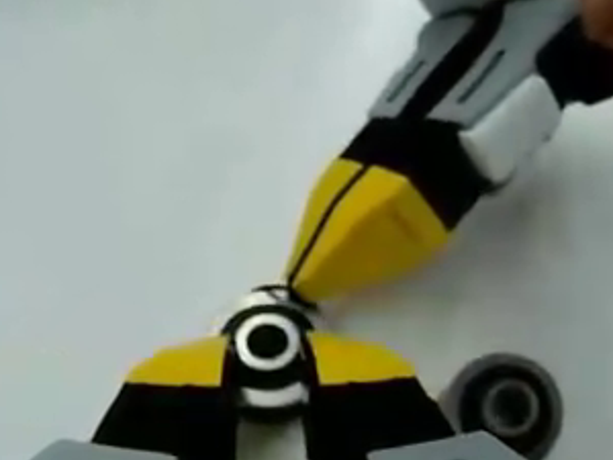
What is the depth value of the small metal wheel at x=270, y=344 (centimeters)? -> 13.1 cm
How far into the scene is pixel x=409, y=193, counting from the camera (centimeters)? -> 11.9 cm
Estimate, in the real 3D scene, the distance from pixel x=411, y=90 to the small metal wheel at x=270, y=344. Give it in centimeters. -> 10.5 cm
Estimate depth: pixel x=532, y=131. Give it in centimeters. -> 11.3 cm
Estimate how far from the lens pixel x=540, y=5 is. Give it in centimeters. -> 11.8 cm
